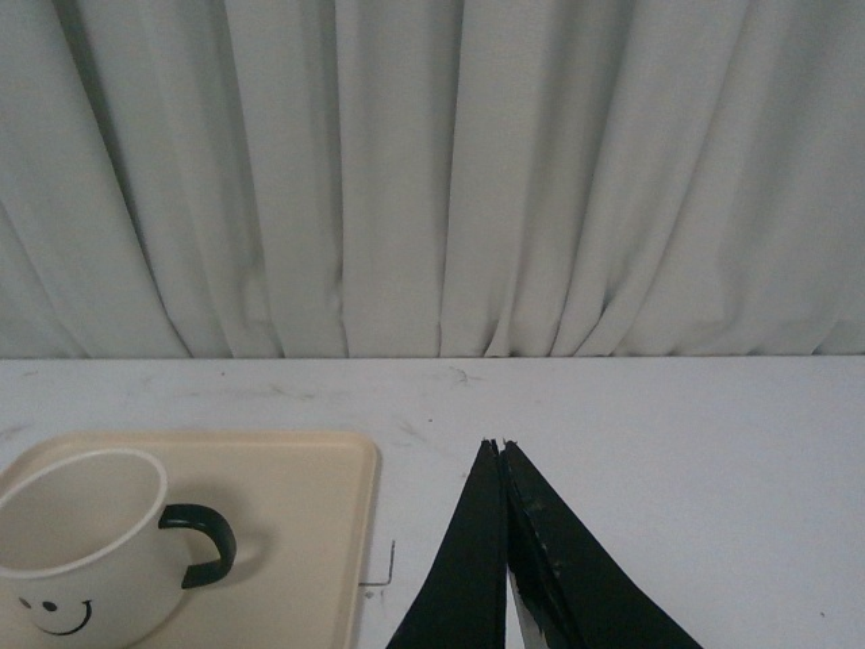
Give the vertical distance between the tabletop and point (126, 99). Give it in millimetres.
276

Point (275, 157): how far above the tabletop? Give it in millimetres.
233

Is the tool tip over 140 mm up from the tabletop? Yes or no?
yes

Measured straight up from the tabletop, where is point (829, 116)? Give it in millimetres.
264

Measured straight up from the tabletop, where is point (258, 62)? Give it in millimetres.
304

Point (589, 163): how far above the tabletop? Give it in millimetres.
222

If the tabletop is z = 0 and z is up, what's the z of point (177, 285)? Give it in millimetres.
101

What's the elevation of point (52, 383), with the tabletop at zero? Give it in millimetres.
0

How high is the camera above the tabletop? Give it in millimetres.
340

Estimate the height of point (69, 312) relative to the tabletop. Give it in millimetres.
69

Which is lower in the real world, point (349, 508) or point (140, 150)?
point (349, 508)

